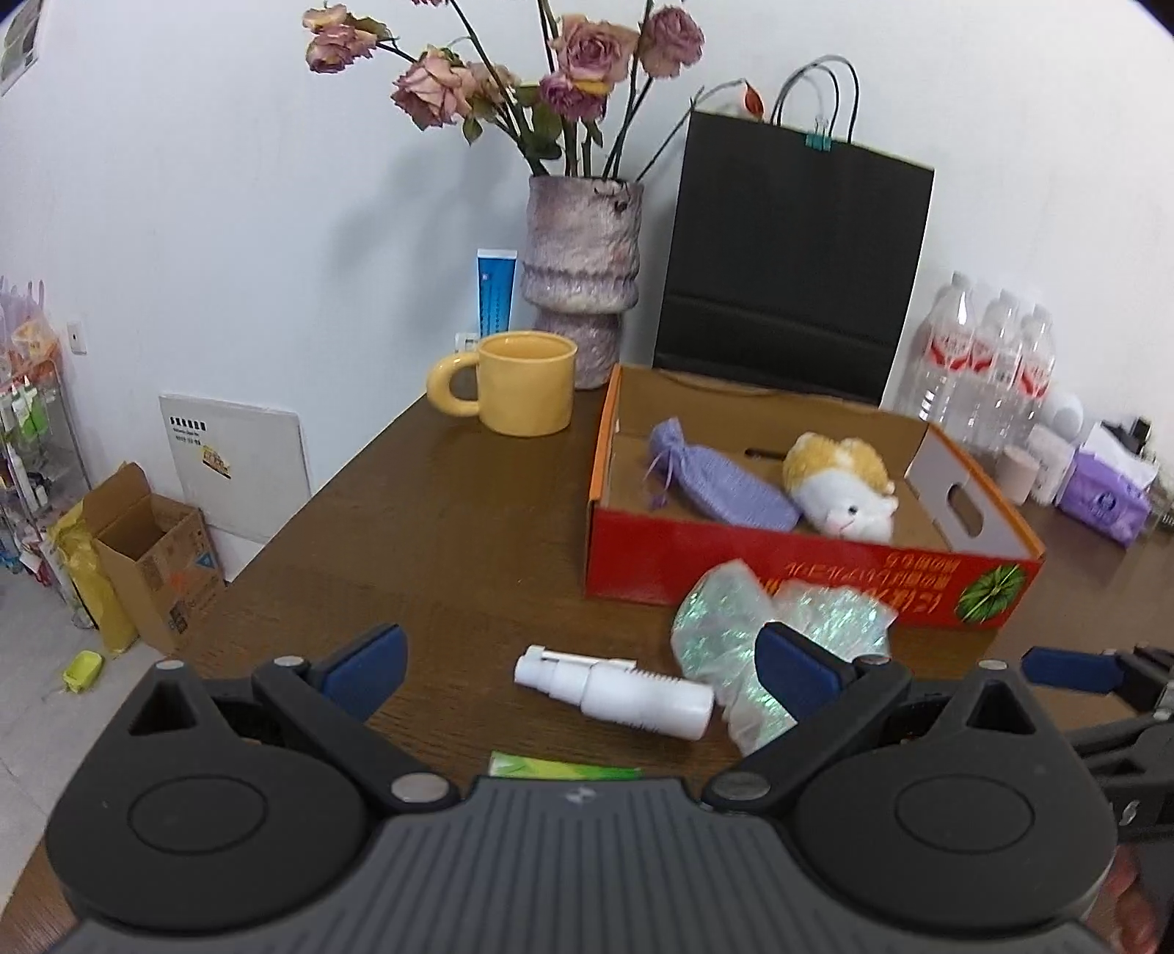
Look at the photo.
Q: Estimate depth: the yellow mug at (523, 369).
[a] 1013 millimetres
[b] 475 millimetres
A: [b]
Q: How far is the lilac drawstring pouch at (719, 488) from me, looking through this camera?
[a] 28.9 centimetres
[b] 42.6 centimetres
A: [b]
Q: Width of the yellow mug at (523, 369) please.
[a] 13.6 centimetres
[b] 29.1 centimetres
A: [a]
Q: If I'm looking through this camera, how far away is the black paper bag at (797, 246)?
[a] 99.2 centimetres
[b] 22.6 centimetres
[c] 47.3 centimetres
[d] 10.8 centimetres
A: [c]
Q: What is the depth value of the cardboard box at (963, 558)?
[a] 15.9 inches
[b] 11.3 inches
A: [b]
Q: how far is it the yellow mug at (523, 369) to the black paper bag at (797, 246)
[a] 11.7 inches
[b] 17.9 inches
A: [a]
